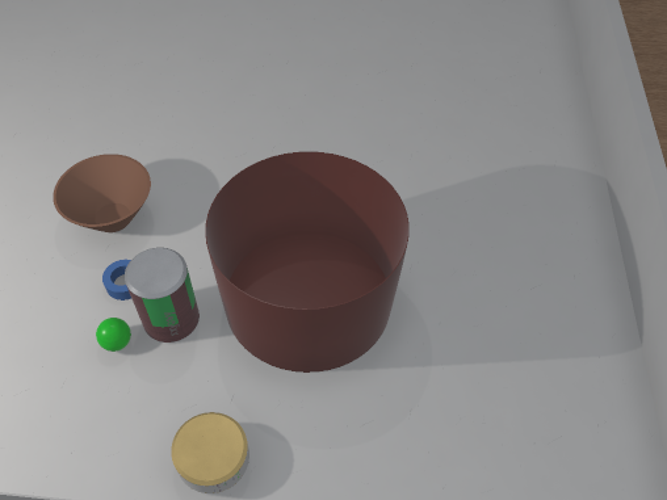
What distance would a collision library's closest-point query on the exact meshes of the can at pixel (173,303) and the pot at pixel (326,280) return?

3.0 centimeters

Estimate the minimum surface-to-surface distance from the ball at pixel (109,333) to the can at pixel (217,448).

13.8 centimeters

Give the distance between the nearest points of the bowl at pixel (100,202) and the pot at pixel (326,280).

13.6 centimeters

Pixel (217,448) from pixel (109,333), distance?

20.2 centimeters

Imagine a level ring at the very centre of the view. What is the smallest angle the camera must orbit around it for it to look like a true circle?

38 deg

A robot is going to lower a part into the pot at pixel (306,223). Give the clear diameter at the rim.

22.8 centimeters

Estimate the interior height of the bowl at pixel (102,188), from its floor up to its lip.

5.9 centimeters

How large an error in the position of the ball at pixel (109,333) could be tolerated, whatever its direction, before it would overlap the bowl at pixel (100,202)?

12.9 centimeters

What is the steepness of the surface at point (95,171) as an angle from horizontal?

58 deg

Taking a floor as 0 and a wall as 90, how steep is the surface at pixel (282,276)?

0 deg

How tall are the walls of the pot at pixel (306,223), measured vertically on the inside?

15.0 centimeters

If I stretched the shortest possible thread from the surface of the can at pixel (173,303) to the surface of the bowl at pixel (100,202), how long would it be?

9.8 centimeters

